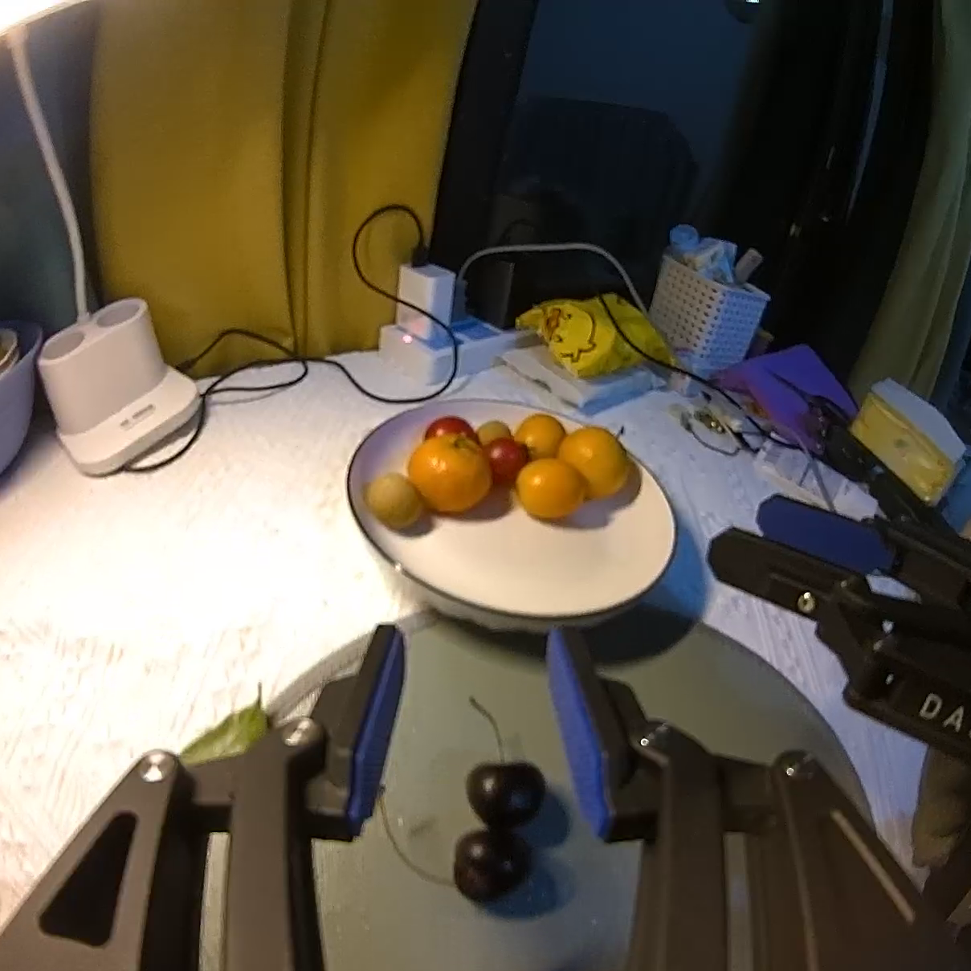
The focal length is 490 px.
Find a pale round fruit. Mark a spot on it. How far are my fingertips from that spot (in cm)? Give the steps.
Where the fingertips would meet: at (471, 647), depth ≈ 13.1 cm
Pale round fruit: at (393, 498), depth ≈ 24.1 cm
Forward = object depth − fingertip depth = 24.1 − 13.1 = 11.0 cm
Right of the fingertips ≈ -3.9 cm
Down from the fingertips ≈ -4.5 cm
Distance = √(forward² + right² + down²) = √(11.0² + (-3.9)² + (-4.5)²) = 12.5 cm
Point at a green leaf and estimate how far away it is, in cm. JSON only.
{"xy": [245, 727], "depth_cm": 16.3}
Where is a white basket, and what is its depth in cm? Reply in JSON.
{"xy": [709, 324], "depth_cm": 43.1}
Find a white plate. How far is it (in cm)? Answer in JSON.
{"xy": [495, 567], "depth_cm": 24.6}
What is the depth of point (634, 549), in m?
0.26
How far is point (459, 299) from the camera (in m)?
0.41
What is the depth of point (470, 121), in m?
0.34
